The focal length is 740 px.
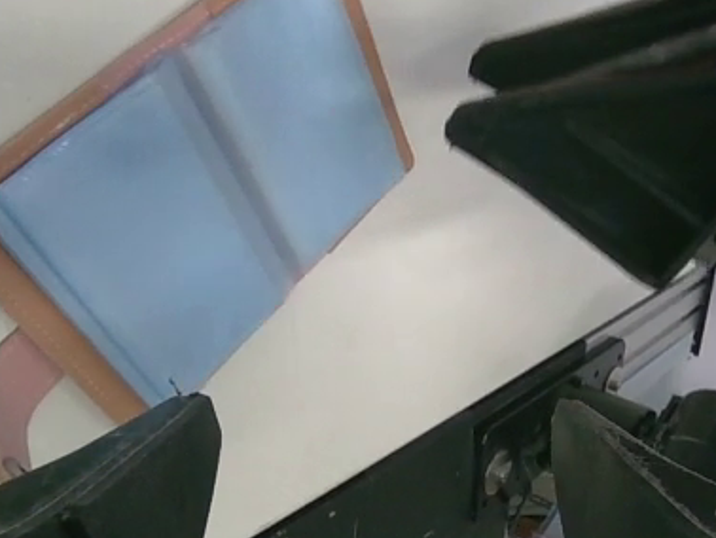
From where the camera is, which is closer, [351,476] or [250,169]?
[250,169]

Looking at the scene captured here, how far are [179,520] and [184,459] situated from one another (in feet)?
0.03

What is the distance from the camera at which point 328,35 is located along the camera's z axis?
269mm

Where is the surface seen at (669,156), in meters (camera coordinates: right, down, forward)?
(0.089, -0.032, 0.210)

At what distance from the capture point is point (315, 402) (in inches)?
12.33

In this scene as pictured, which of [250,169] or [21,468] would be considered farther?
[250,169]

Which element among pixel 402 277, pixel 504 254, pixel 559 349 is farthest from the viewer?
pixel 559 349

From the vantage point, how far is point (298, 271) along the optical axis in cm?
28.2

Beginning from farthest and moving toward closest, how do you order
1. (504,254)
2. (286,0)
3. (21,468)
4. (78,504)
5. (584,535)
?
1. (504,254)
2. (286,0)
3. (21,468)
4. (584,535)
5. (78,504)

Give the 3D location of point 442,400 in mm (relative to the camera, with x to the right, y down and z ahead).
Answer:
(45, 70, 390)

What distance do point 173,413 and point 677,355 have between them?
658 mm

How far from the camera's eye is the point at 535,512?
504 millimetres

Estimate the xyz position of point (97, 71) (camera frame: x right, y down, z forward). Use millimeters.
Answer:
(-71, -54, 212)

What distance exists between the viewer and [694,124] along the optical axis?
0.20 m

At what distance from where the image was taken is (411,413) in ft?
1.22

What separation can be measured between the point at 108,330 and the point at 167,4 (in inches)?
3.81

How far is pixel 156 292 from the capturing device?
23.5 cm

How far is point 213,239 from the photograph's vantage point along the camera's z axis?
0.25 m

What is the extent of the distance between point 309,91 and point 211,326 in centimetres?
8.9

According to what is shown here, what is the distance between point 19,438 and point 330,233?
5.15 inches

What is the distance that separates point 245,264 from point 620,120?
0.13 meters

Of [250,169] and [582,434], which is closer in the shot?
[582,434]

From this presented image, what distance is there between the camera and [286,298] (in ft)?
0.92
